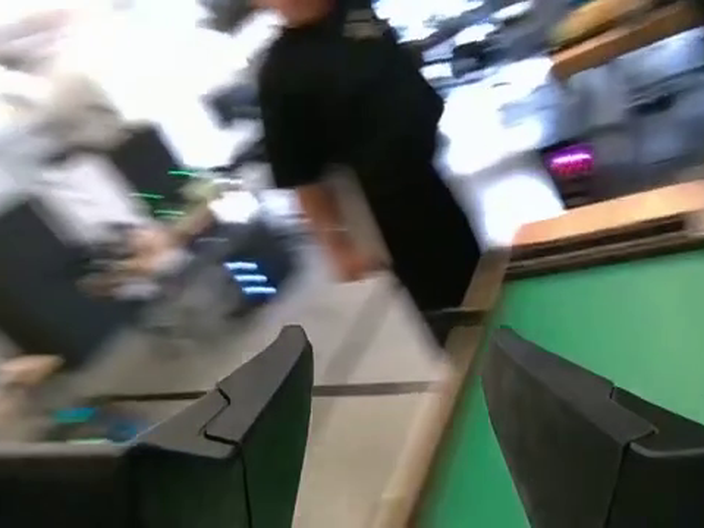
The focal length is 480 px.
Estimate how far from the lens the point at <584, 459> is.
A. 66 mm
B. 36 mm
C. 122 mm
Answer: A. 66 mm
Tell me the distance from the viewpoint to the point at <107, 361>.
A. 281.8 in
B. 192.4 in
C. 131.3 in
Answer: C. 131.3 in
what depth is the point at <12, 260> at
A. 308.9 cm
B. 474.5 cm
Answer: A. 308.9 cm
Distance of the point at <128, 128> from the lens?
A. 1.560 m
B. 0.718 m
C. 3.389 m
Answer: C. 3.389 m
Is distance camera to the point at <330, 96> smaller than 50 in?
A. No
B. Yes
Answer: B. Yes
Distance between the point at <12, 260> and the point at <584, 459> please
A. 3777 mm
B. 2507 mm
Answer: A. 3777 mm
